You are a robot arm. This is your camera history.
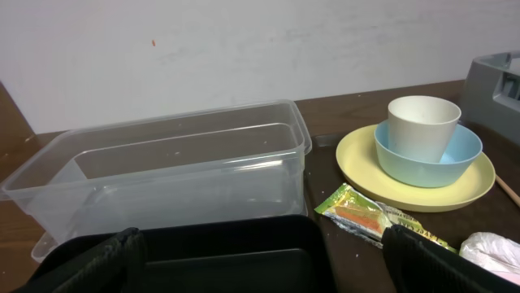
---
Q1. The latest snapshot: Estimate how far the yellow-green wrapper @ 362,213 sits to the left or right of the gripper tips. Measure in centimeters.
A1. right: 11.3

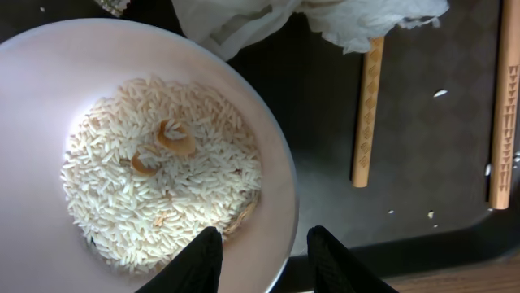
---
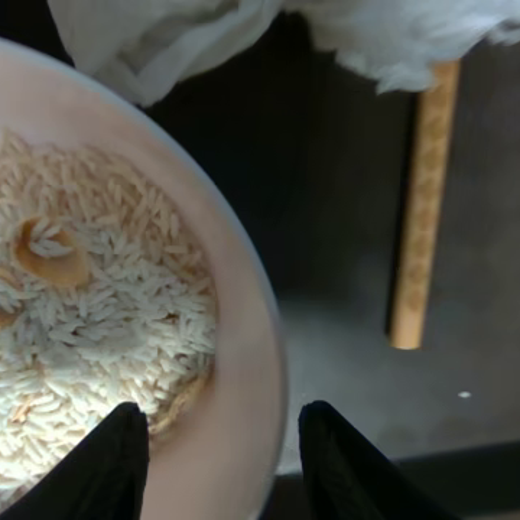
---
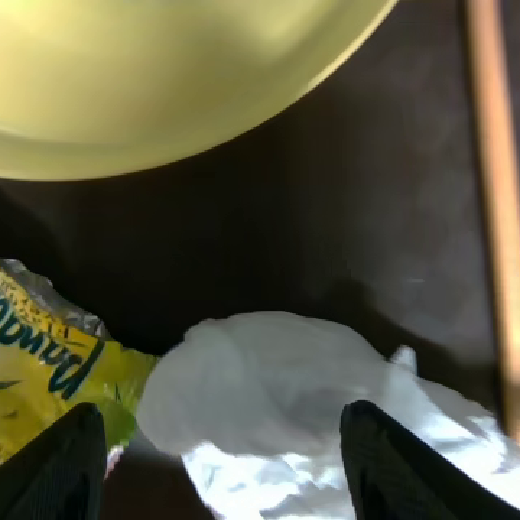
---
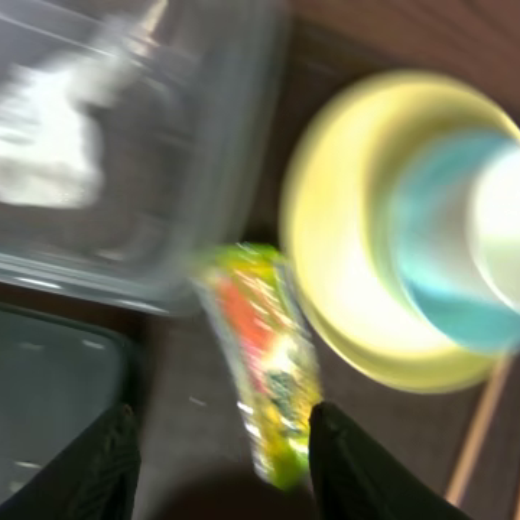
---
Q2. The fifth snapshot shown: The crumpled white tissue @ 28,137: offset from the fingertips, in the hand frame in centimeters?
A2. left: 8.9, up: 2.7 and forward: 15.1

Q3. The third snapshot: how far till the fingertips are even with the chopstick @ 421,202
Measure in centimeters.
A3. 3.8

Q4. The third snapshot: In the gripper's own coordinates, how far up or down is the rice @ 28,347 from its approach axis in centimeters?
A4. up: 0.6

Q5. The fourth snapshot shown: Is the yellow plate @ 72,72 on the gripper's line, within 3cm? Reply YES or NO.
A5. NO

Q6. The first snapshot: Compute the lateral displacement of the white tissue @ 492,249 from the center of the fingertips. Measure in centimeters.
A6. right: 19.4

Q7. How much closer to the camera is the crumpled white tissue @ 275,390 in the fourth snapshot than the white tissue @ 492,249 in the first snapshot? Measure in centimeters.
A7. 11.8

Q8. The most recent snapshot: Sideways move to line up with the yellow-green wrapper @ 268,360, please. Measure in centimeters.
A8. right: 2.9

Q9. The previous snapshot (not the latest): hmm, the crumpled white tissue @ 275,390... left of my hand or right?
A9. right

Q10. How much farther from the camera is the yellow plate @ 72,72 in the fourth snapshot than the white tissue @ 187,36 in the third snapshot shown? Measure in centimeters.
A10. 2.8

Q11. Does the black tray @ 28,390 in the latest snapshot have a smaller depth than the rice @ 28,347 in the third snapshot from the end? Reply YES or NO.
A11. NO

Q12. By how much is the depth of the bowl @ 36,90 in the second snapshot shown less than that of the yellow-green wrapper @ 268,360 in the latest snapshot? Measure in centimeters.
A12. 18.0

